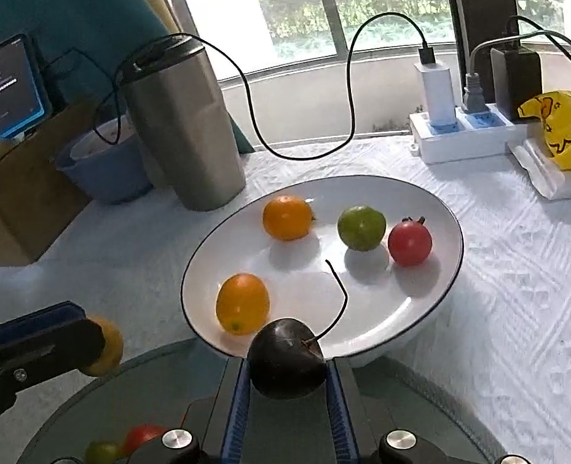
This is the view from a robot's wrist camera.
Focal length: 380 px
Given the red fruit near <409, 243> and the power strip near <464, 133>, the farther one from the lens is the power strip.
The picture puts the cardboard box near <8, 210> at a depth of 37 cm.
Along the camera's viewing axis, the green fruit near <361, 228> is 24 cm out.
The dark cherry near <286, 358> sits 11 cm from the camera.
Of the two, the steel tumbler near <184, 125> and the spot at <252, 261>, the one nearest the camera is the spot at <252, 261>.
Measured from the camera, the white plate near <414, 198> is 25 cm away.
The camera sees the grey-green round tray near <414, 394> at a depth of 16 cm.
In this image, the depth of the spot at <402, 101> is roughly 171 cm.
